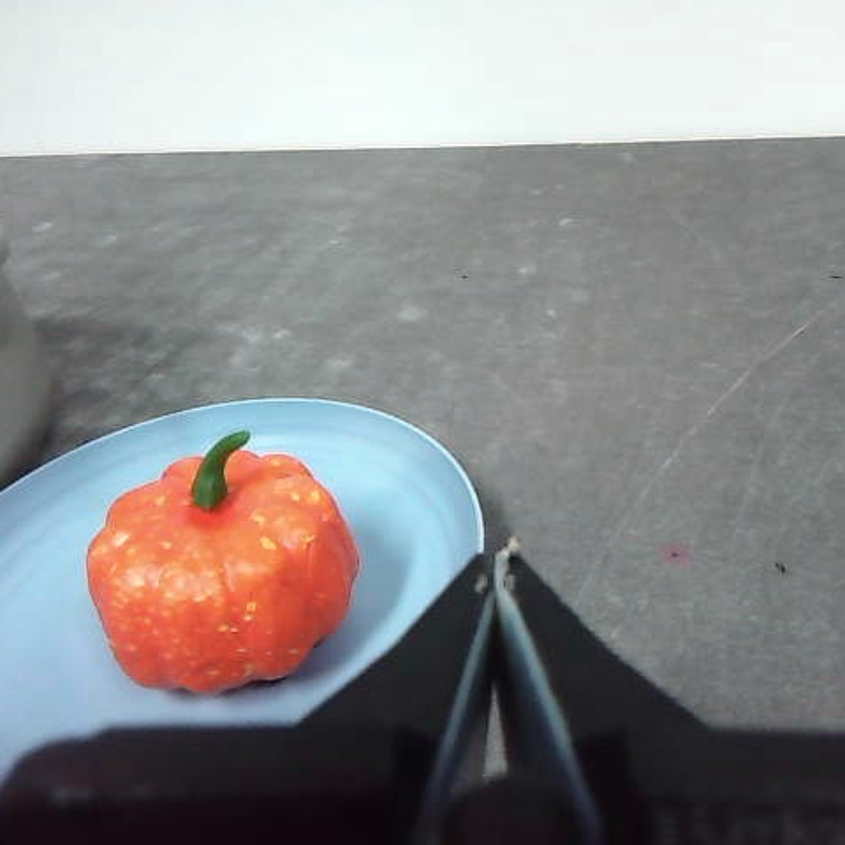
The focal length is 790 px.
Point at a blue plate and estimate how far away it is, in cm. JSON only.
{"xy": [27, 581], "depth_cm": 29.6}
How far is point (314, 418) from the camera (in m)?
0.348
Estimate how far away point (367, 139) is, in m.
0.750
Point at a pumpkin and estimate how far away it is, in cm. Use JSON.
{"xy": [220, 571], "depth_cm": 22.6}
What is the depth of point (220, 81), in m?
0.740
